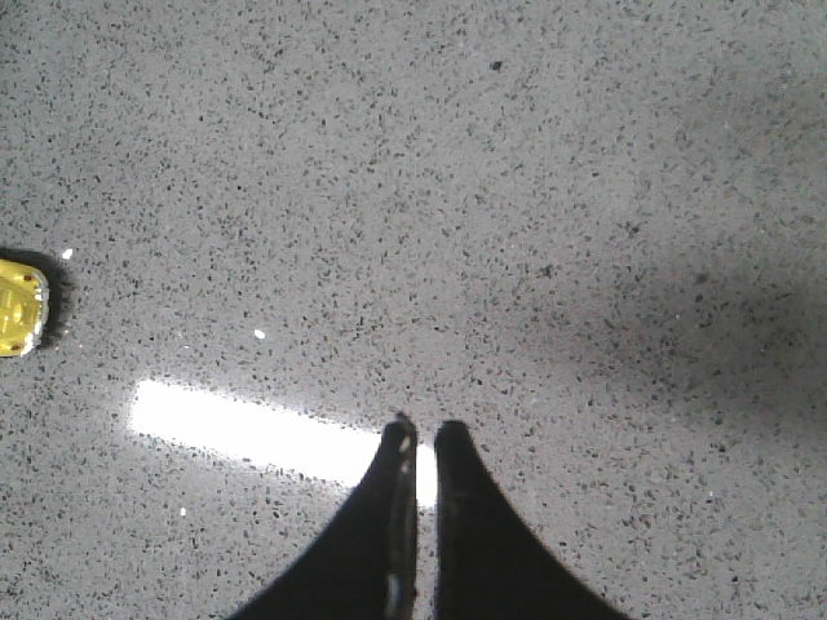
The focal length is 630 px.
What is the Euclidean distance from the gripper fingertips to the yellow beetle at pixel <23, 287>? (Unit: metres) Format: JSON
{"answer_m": 0.251}
